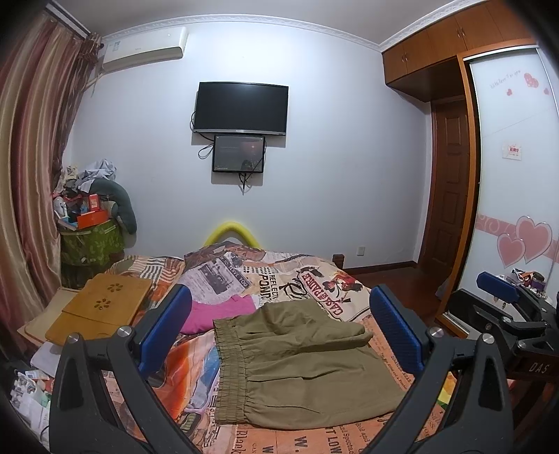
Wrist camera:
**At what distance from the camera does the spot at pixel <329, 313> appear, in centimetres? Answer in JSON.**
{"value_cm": 64.3}

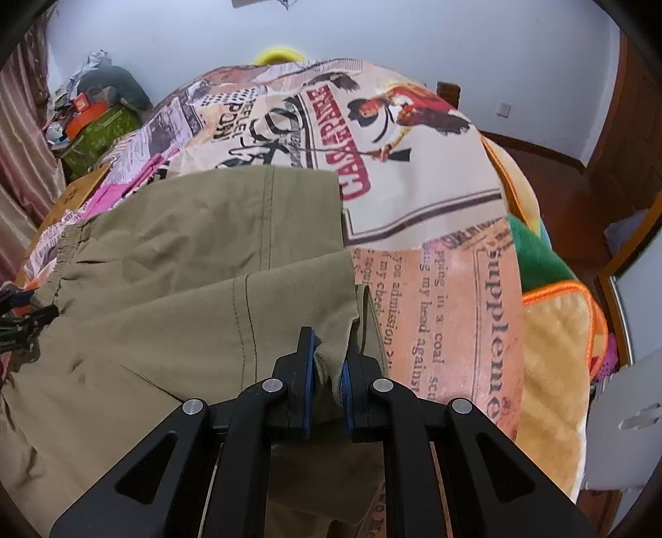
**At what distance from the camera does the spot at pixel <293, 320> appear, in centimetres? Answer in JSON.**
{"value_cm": 13.4}

